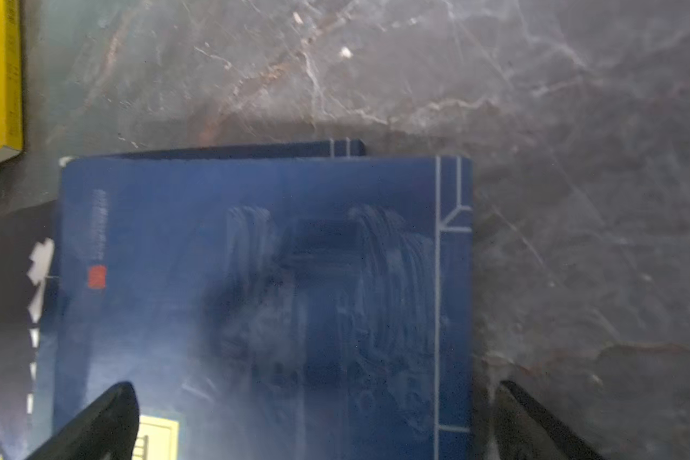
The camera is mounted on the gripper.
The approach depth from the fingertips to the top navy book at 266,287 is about 0.8 in.
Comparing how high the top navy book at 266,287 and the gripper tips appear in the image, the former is higher.
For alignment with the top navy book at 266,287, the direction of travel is left.
